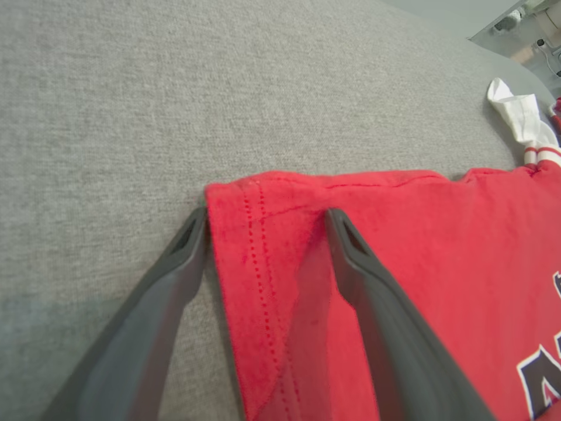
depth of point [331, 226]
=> Approx. 9.9 centimetres
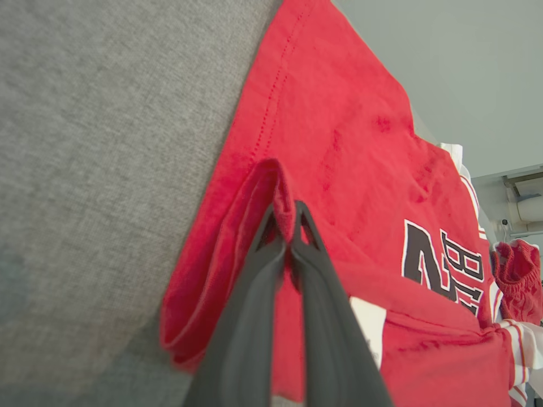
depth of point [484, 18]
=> Approx. 45.2 centimetres
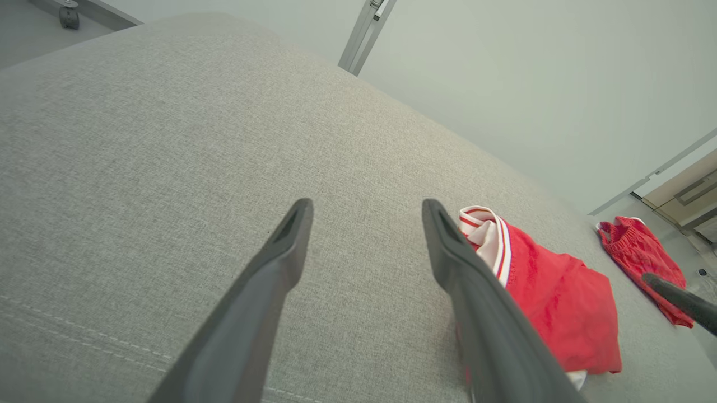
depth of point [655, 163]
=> Approx. 74.4 centimetres
